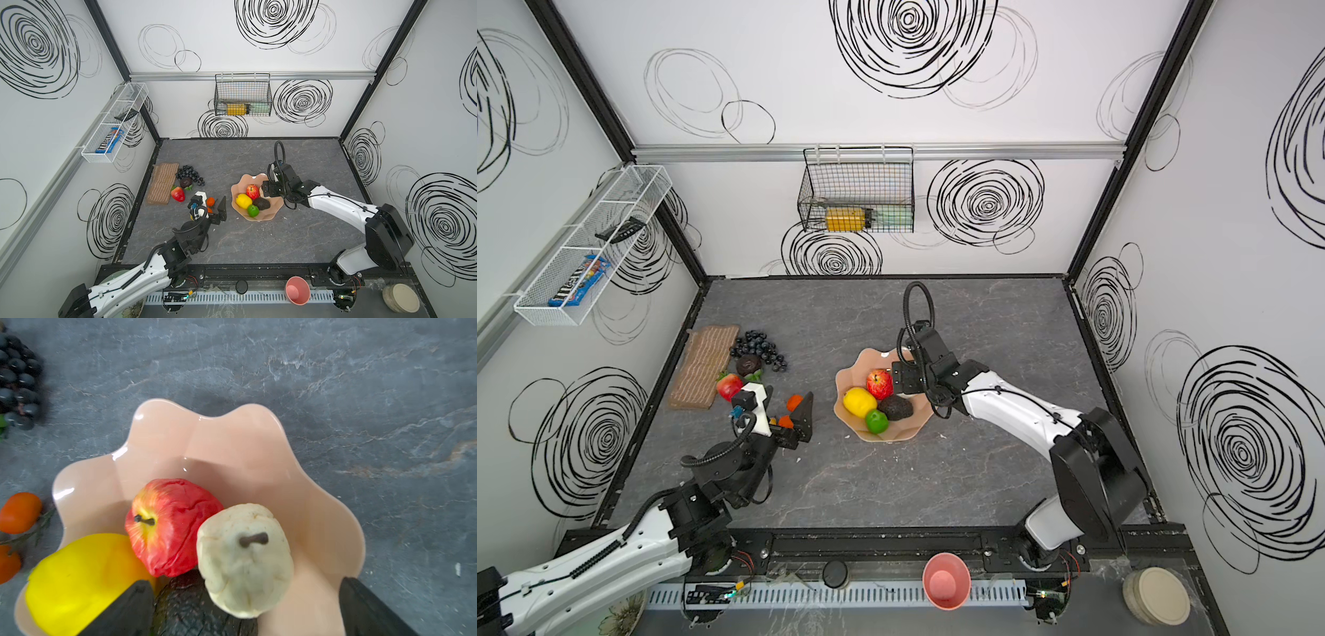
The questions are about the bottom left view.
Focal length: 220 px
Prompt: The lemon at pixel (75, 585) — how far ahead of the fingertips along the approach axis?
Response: 3.4 cm

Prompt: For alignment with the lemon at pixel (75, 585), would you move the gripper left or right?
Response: left

